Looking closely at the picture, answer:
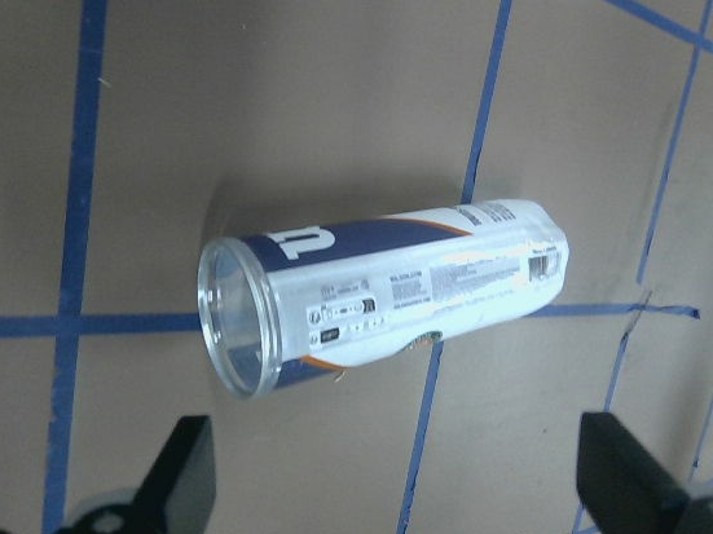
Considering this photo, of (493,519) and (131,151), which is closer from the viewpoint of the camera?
(131,151)

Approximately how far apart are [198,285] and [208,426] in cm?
17.5

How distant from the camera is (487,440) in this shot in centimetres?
48.3

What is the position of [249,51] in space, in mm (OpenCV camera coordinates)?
(-52, -105, 296)

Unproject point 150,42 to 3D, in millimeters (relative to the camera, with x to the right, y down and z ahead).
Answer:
(-91, -100, 269)

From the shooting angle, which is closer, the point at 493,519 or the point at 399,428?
the point at 399,428

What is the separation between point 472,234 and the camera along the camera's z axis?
1.075 feet

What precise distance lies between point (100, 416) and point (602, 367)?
1.442ft

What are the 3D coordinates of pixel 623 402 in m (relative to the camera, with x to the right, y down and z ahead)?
(0.262, 0.134, 0.595)

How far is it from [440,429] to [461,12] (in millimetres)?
286

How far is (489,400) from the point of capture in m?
0.473

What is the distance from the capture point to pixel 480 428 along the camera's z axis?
0.475m

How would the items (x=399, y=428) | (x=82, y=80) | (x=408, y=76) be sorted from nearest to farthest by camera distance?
(x=82, y=80), (x=408, y=76), (x=399, y=428)

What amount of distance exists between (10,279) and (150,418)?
9.9cm

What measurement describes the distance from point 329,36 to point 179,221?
12.5 centimetres

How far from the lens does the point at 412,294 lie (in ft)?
0.970

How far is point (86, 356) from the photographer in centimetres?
28.5

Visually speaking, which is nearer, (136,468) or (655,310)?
(136,468)

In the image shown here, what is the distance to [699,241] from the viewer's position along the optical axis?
60.4 centimetres

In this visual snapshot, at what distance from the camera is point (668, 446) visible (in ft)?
2.238

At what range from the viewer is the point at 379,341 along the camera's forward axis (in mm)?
292

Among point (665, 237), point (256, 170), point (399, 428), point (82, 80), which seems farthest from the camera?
point (665, 237)

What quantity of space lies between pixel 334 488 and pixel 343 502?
16mm
